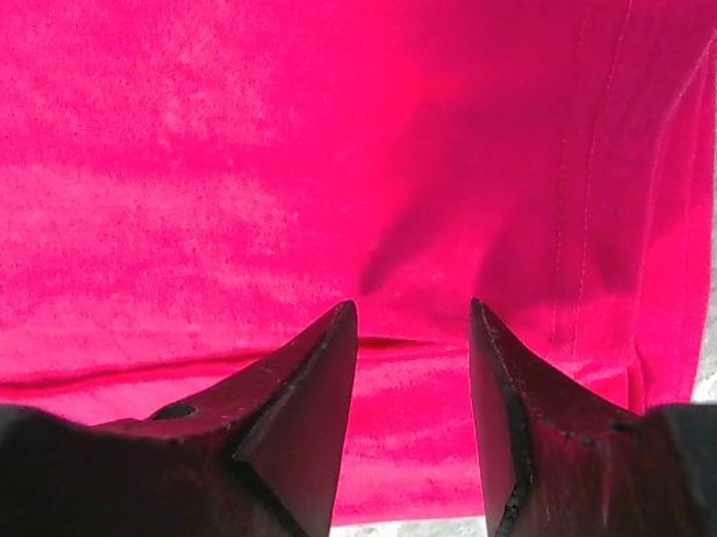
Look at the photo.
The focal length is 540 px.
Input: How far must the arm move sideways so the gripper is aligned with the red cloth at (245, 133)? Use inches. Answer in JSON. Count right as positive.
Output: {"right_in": -1.6}
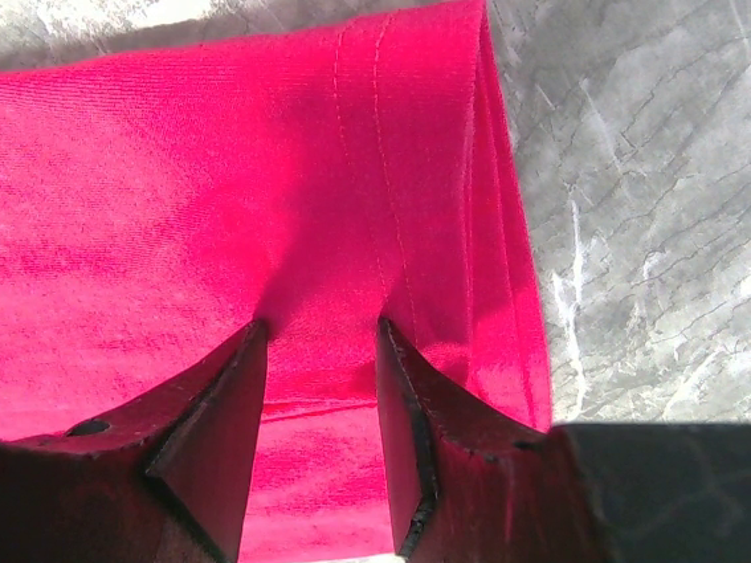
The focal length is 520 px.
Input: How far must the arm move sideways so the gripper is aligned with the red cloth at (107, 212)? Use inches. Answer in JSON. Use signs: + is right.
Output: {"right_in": -2.1}
